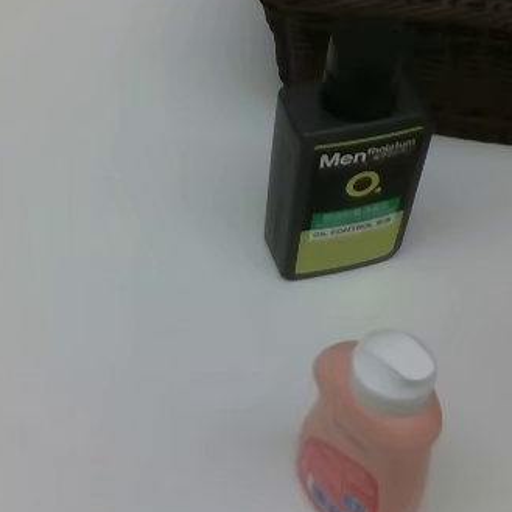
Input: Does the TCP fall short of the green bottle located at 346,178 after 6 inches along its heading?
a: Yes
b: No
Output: a
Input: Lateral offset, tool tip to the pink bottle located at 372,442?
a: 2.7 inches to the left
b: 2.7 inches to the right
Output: b
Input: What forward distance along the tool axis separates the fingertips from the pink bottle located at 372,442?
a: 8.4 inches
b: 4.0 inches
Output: a
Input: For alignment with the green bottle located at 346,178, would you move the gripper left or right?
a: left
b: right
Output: b
